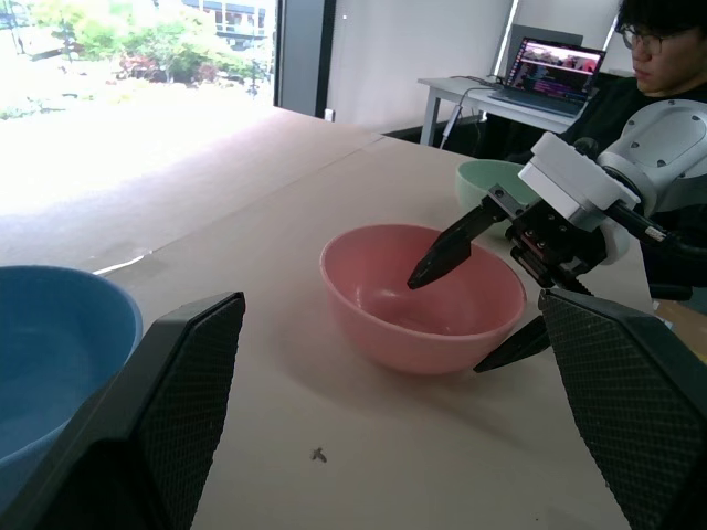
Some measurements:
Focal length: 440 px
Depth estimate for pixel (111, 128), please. 61.7 centimeters
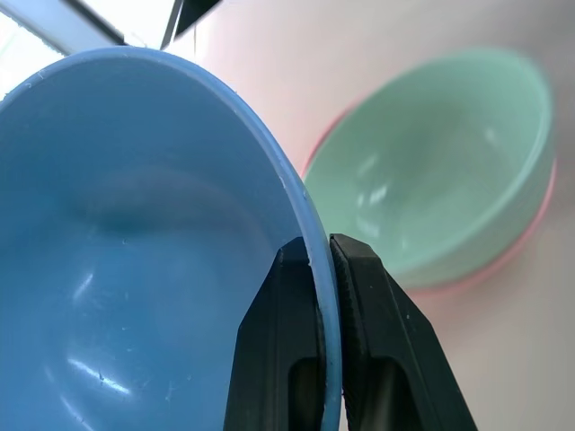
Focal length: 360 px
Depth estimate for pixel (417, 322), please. 6.4 centimeters
